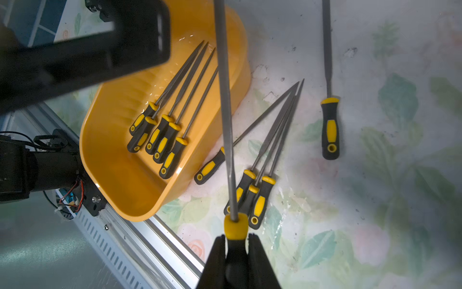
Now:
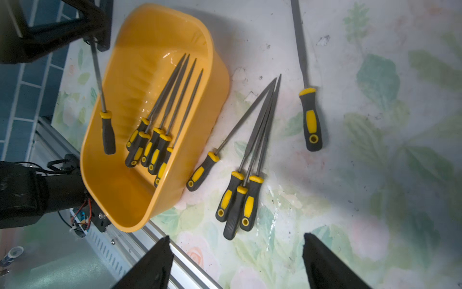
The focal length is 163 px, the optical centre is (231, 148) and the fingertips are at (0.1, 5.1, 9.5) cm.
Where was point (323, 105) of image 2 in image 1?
[343, 115]
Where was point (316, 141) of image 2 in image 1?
[333, 150]
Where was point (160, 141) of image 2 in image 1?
[168, 130]
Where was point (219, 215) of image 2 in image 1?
[227, 211]
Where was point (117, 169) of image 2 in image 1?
[118, 153]
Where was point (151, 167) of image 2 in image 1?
[157, 156]
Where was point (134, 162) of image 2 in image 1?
[137, 147]
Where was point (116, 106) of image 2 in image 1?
[122, 85]
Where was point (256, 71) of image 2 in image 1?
[279, 72]
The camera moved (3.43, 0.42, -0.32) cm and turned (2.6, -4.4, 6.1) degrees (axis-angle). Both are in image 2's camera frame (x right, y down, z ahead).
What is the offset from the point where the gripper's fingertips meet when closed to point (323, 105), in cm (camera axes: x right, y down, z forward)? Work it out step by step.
Same point in image 1: (343, 115)
Lens distortion: small
With the camera's turn undone = (343, 115) rotated by (-2.6, 4.4, -6.1) degrees = (357, 108)
Disparity in x = 357 - 323 = 34 px
Pixels from centre = 357 - 231 = 126 px
Depth = (focal length * move right - pixels from centre * move ahead) / disparity = (163 * 3.43 - 126 * (-0.32)) / 34 = (559.09 - (-40.32)) / 34 = 599.41 / 34 = 17.6 cm
Right of the camera: about 10.0 cm
Down from the camera: about -4.4 cm
Offset = (right, down, depth) - fingertips = (10.0, -4.4, 17.6) - (0.1, 5.1, 9.5) = (9.9, -9.5, 8.1) cm
If I closed now, would that point be between the fingertips? no
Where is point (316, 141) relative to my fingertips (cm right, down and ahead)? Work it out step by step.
Same point in image 1: (333, 150)
Lens distortion: small
With the camera's turn undone = (333, 150) rotated by (-2.6, 4.4, -6.1) degrees = (351, 146)
Disparity in x = 351 - 316 = 35 px
Pixels from centre = 351 - 231 = 120 px
Depth = (focal length * move right - pixels from centre * move ahead) / disparity = (163 * 3.43 - 120 * (-0.32)) / 35 = (559.09 - (-38.4)) / 35 = 597.49 / 35 = 17.1 cm
Right of the camera = (x - centre x) * depth / focal length = (316 - 231) * 17.1 / 163 = 8.9 cm
Down from the camera = (y - centre y) * depth / focal length = (141 - 148) * 17.1 / 163 = -0.7 cm
Offset = (right, down, depth) - fingertips = (8.9, -0.7, 17.1) - (0.1, 5.1, 9.5) = (8.8, -5.8, 7.6) cm
If I closed now, would that point be between the fingertips? no
